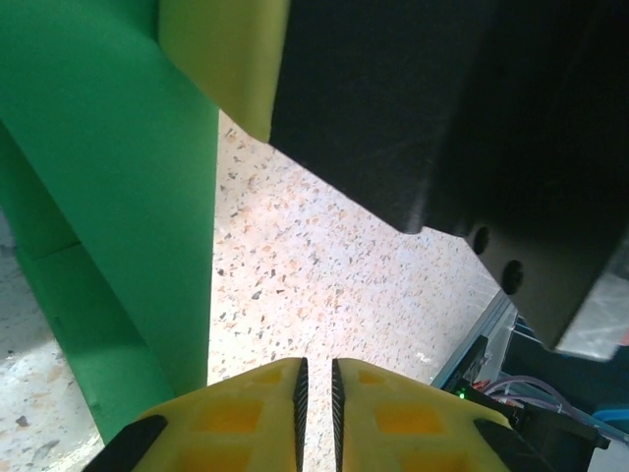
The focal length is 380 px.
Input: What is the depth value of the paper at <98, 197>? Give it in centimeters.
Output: 8.5 cm
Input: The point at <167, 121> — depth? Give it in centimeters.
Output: 9.1 cm
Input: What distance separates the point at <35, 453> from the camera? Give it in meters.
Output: 0.094 m
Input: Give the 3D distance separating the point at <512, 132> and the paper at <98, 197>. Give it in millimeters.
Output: 87 mm
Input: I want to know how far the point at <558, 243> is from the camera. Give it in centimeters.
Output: 5.7 cm
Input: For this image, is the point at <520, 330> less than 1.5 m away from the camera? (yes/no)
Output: yes
